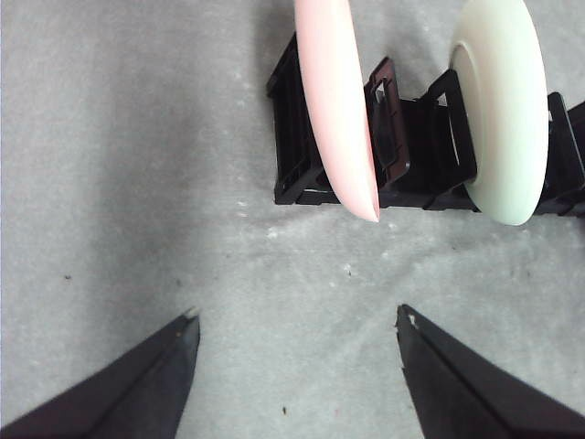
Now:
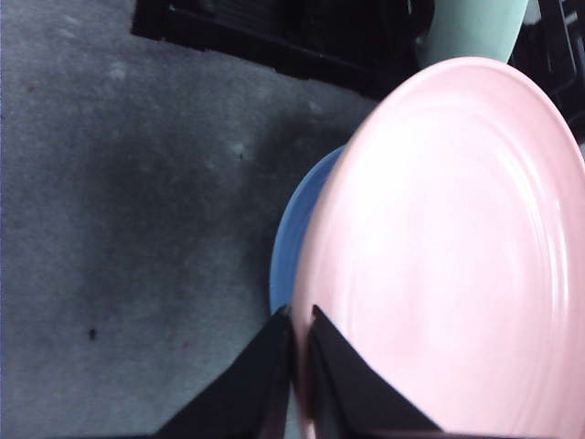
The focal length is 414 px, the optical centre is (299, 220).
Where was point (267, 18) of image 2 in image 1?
hidden
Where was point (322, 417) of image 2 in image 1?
on the gripper
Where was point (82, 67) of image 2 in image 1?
[253, 235]
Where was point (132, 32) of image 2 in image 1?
[276, 204]
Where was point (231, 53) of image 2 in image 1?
[336, 202]
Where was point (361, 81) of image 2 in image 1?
[424, 203]
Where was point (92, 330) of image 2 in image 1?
[283, 406]
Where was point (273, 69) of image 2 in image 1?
hidden
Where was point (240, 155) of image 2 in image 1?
[350, 273]
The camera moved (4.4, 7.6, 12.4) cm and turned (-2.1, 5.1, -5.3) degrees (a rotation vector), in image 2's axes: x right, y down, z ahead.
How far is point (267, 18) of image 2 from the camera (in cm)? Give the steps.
In image 1: hidden, so can't triangulate
Estimated depth ≈ 27.4 cm
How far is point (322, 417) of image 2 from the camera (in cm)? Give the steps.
In image 1: it moves with the camera, so can't triangulate
Estimated depth ≈ 9.5 cm
